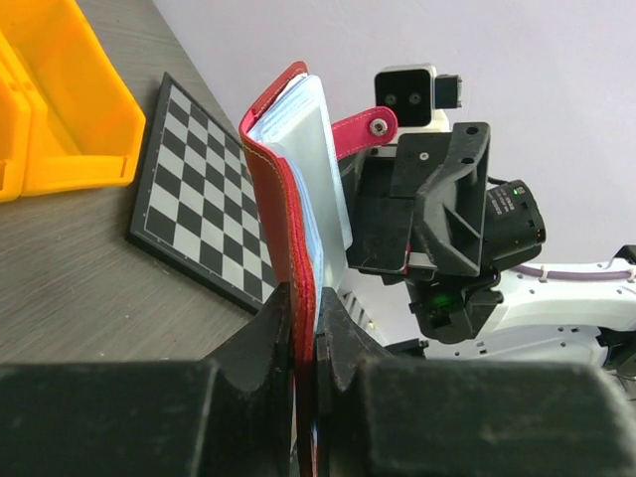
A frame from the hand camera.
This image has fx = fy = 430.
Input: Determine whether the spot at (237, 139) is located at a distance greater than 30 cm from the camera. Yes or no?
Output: yes
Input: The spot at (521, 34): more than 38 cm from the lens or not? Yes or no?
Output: yes
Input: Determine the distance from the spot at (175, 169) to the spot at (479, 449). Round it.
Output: about 52 cm
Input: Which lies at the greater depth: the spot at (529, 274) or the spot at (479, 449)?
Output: the spot at (529, 274)
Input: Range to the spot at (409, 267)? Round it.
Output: about 27 cm
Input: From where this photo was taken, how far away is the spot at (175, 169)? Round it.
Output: about 51 cm
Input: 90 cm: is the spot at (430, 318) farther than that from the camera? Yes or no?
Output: no
